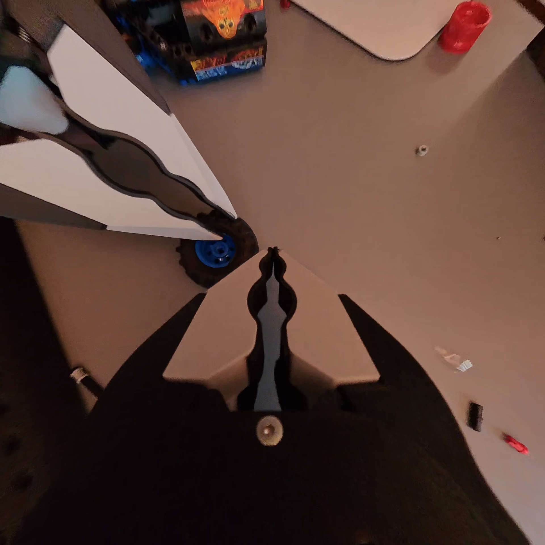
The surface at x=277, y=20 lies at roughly 23 cm from the camera.
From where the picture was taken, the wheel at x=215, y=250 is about 15 cm away.
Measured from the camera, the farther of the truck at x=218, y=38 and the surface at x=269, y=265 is the truck at x=218, y=38.
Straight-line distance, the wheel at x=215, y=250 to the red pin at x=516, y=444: 23 cm.
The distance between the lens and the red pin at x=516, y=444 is 14 cm.
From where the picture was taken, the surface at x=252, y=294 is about 10 cm away.
